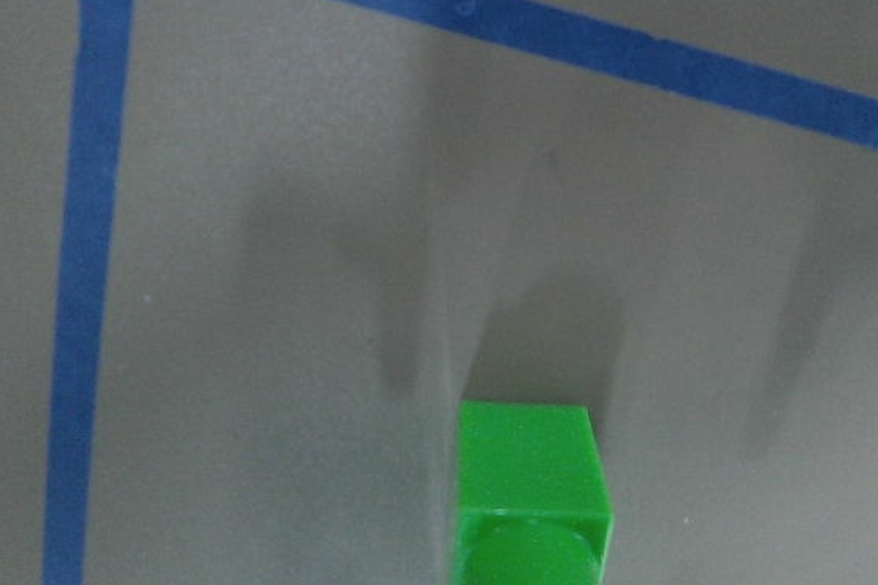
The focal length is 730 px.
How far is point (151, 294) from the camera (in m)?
0.163
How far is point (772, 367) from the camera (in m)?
0.179
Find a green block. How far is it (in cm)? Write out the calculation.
Position in the image: (531, 517)
Edges: (459, 508), (611, 516)
Span in pixels = sqrt((611 - 459)**2 + (516 - 508)**2) = 152 px
Real span ~ 3.0 cm
Distance = focal length * real span / span in pixels = 730 * 3.0 / 152 = 14.4 cm
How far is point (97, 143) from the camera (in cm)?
15.0
